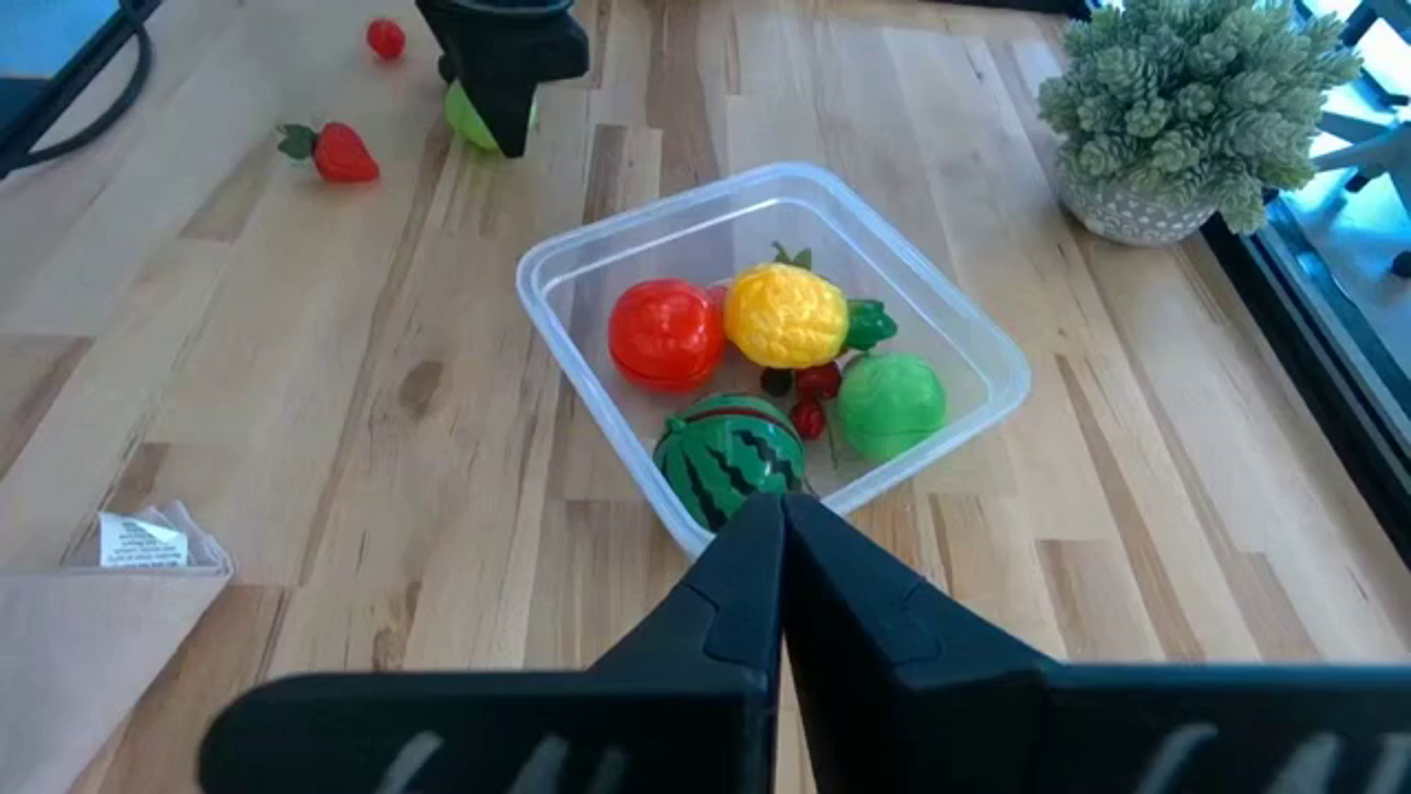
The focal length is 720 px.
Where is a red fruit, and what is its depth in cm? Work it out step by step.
Position in the image: (345, 164)
Edge pixels: (281, 152), (367, 152)
Size in the image = 367 - 281 = 86 px
Physical size ≈ 5.2 cm
Distance = focal length · physical size / size in the image = 720 · 5.2 / 86 = 43.5 cm
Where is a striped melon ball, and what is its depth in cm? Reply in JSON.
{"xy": [728, 455], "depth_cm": 27.6}
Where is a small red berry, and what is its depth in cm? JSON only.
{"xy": [810, 406], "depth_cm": 35.9}
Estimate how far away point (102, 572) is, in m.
0.257
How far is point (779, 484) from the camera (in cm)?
27.6
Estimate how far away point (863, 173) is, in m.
0.513
